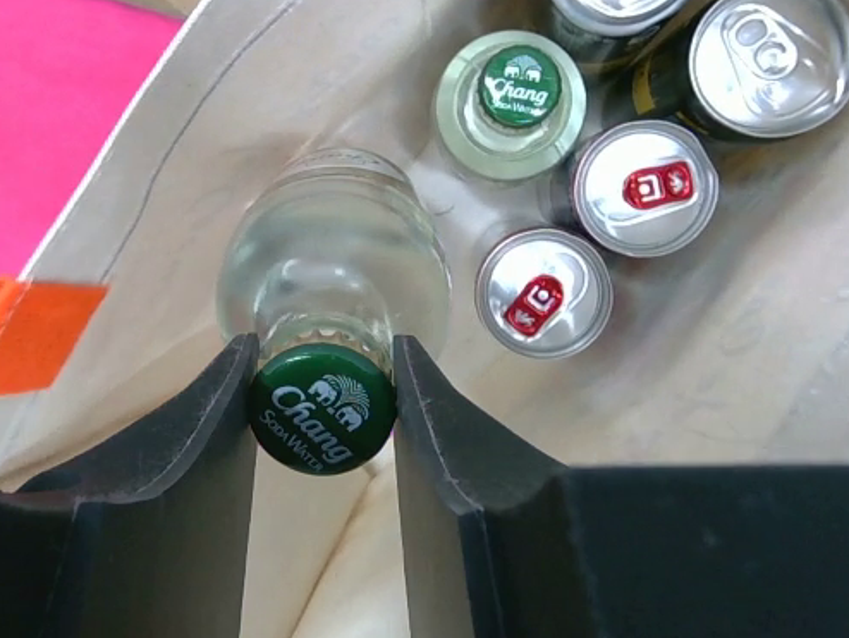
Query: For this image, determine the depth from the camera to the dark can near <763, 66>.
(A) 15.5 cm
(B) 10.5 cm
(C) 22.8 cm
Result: C
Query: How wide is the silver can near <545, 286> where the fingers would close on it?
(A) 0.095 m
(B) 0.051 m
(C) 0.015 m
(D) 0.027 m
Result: B
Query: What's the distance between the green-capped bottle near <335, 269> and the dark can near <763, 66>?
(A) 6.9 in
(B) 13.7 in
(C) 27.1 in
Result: A
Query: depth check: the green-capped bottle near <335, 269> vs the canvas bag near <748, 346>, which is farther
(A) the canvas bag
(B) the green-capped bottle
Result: A
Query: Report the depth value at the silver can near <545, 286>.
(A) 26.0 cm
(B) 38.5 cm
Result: A
